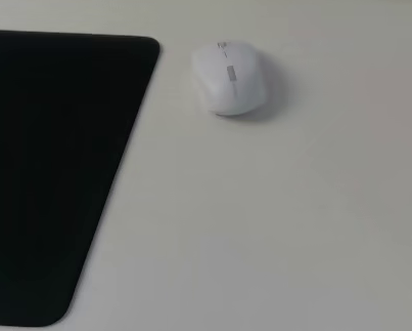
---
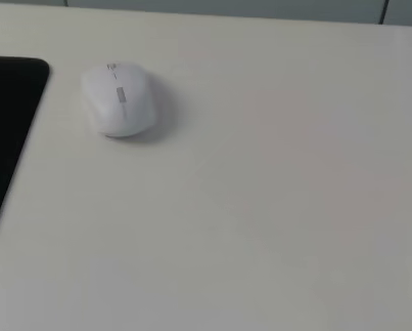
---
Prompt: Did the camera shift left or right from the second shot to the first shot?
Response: left

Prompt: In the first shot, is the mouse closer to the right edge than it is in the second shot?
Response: yes

